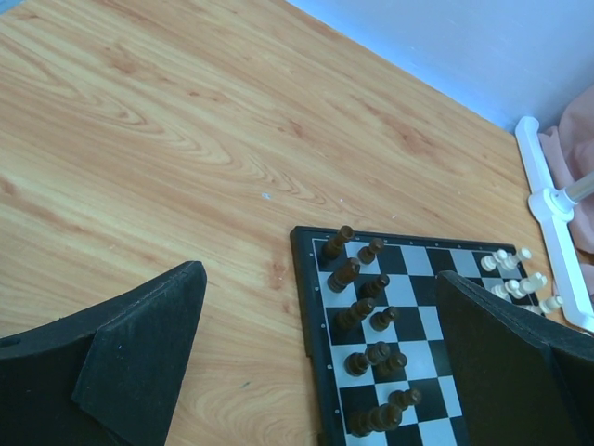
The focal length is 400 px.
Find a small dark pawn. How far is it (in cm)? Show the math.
Position in the image: (380, 282)
Edge pixels: (358, 296), (389, 279)
Span in the image = √((389 - 358)² + (296 - 279)²) = 35 px
Real span ≈ 3.0 cm
Depth = focal length × real span / span in the image = 400 × 3.0 / 35 = 34.3 cm
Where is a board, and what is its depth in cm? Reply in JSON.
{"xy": [413, 257], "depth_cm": 39.7}
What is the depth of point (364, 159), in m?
0.469
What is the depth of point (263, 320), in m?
0.317
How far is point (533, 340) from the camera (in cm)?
8.1
